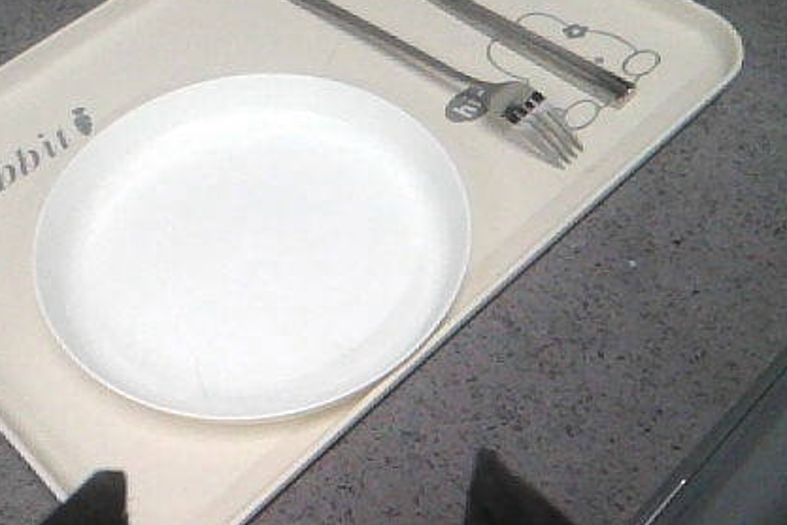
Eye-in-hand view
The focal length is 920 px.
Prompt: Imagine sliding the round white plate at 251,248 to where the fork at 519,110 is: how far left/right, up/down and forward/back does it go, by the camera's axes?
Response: 124 millimeters right, 67 millimeters up, 33 millimeters forward

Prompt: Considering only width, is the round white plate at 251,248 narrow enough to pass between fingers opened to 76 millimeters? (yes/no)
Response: No

